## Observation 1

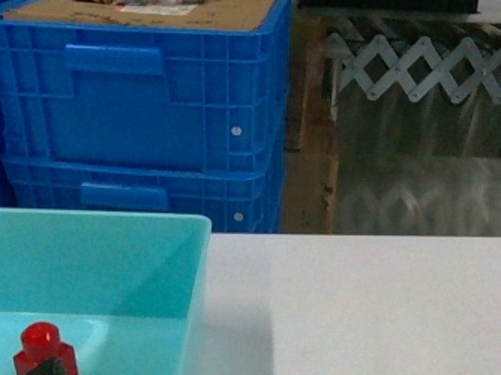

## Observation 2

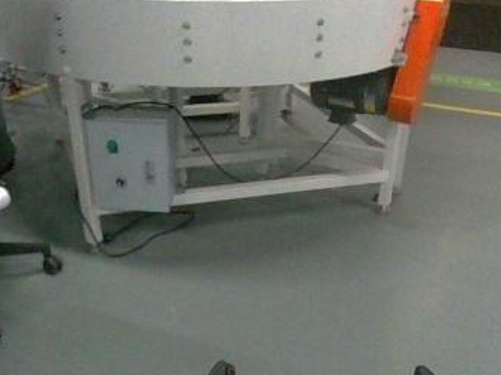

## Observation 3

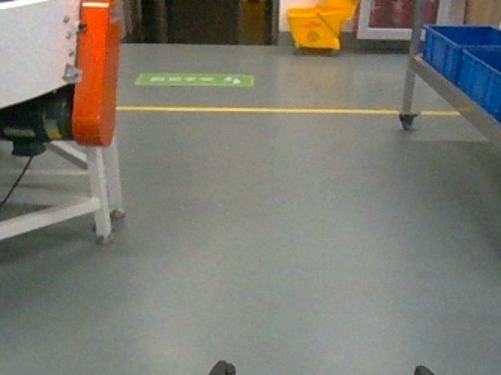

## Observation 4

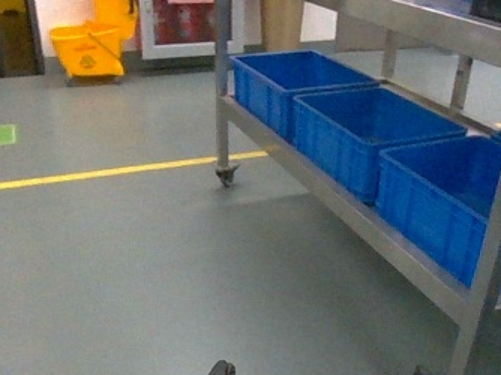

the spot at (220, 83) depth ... 234.6cm.
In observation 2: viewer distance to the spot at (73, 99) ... 183.8cm.
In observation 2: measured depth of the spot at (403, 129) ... 230.2cm.
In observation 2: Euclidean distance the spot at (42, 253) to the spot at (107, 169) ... 35.2cm.
